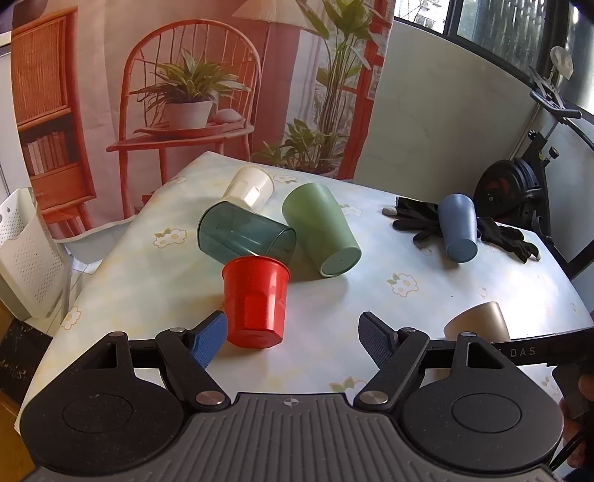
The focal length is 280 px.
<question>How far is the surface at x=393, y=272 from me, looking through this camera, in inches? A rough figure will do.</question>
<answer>14 inches.</answer>
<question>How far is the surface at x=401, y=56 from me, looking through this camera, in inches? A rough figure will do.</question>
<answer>39 inches.</answer>
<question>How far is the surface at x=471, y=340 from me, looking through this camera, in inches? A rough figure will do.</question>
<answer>3 inches.</answer>
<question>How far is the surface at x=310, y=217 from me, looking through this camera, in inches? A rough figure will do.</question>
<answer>12 inches.</answer>
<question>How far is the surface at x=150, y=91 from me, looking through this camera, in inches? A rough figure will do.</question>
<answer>23 inches.</answer>
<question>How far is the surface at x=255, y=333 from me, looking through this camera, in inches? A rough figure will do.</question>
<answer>8 inches.</answer>
